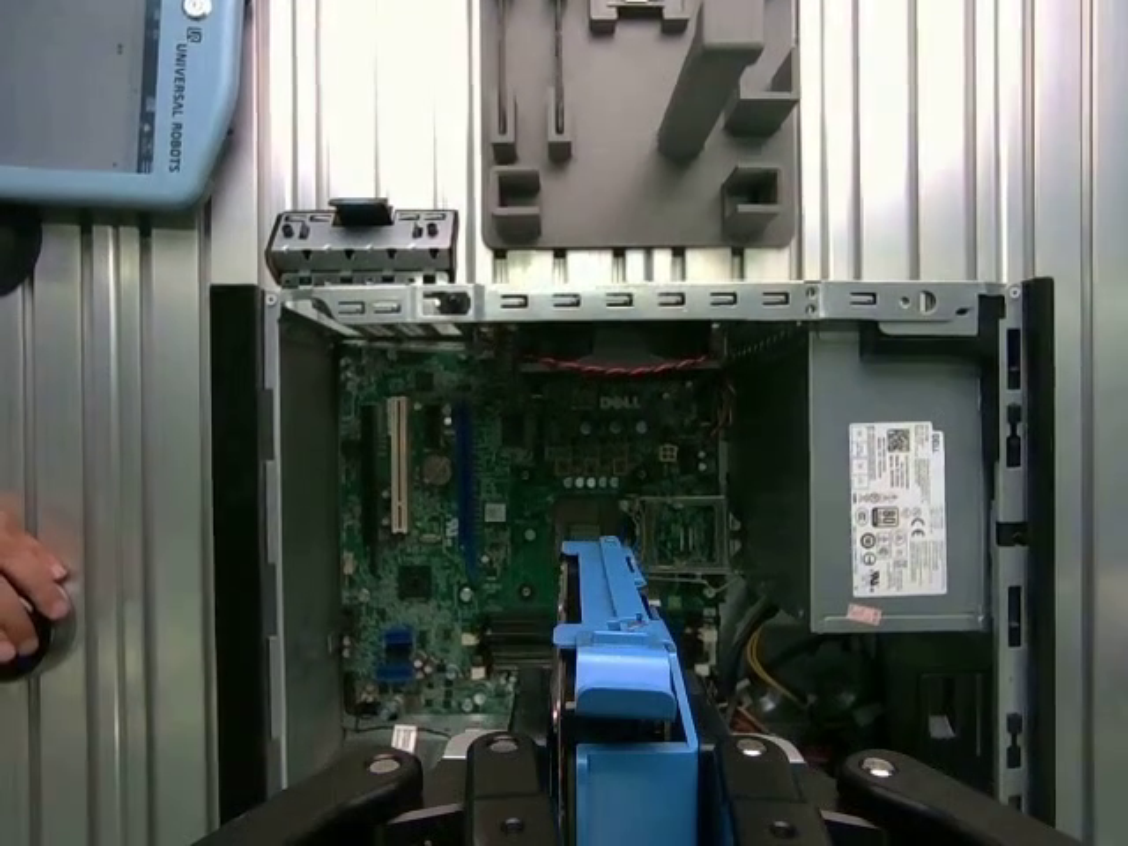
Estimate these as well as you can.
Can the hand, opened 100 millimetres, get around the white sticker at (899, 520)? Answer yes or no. yes
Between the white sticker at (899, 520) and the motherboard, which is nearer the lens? the white sticker
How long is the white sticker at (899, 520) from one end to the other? 77 millimetres
